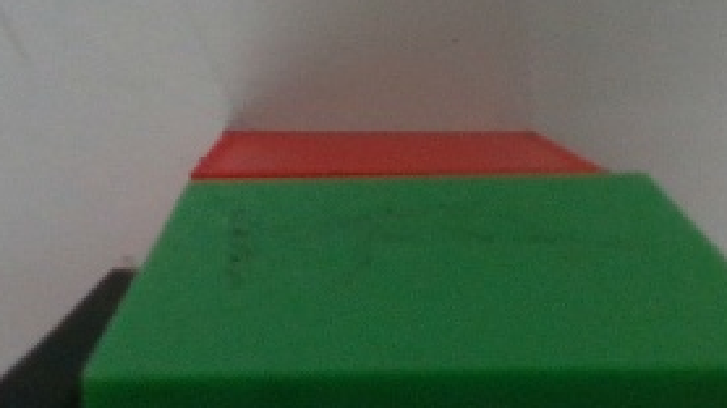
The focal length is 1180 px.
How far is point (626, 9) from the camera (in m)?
0.18
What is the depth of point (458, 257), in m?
0.11
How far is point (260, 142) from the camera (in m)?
0.18
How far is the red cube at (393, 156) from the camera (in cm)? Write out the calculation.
Physical size ~ 5.7 cm
Edges: (205, 156), (581, 156)
Size in pixels = 581 - 205 = 376 px
Depth = focal length * physical size / size in pixels = 1180 * 5.7 / 376 = 17.9 cm
